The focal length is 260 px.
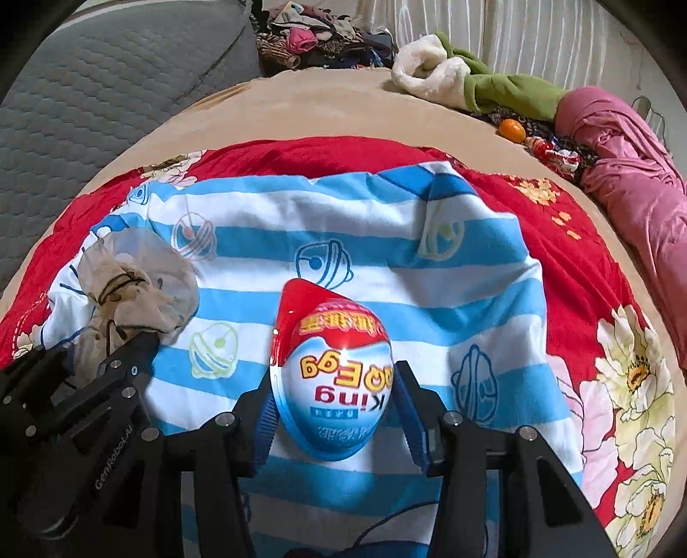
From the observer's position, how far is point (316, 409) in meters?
0.083

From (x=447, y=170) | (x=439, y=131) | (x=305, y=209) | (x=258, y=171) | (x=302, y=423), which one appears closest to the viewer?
(x=302, y=423)

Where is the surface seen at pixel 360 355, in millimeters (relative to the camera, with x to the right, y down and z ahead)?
(7, 19, 91)

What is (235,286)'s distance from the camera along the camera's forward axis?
0.516 feet

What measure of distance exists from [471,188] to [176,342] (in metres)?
0.184

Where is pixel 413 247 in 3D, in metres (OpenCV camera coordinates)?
(0.040, -0.030, 0.142)

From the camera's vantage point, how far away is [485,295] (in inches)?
4.56

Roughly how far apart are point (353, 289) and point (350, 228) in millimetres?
35

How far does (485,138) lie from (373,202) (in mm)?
437

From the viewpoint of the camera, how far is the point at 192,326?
0.473 feet

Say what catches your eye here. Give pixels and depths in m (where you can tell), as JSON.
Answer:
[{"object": "scrunchie", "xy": [136, 283], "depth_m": 0.117}, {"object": "red floral blanket", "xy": [579, 265]}, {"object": "white-and-green fleece", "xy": [472, 81]}, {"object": "towel", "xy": [366, 222], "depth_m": 0.139}]

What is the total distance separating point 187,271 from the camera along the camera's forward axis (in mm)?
148

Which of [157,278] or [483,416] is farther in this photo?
[157,278]

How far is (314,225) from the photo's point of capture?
142mm

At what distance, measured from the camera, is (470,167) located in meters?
0.286

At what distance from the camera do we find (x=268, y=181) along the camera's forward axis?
14.3 cm

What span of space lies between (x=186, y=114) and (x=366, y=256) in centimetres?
78.5

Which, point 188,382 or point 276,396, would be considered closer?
point 276,396
